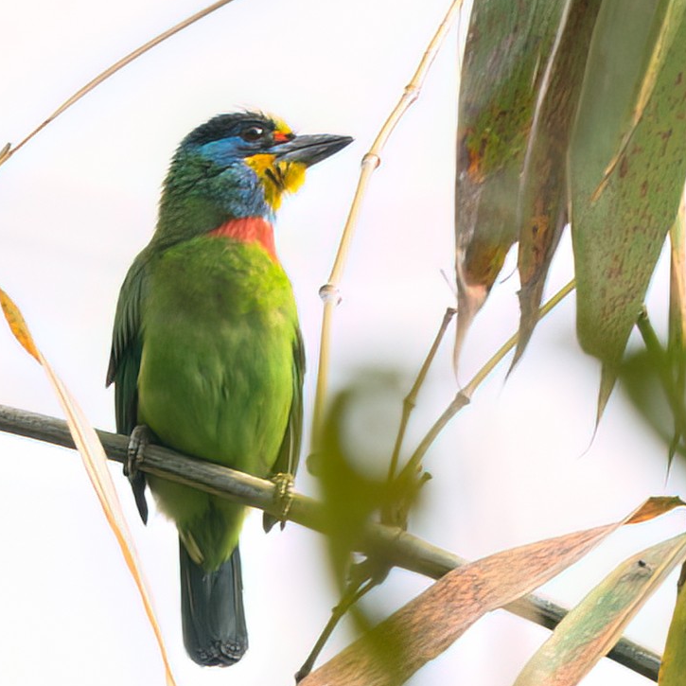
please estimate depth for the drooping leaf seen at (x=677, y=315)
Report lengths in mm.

Around 594 millimetres.

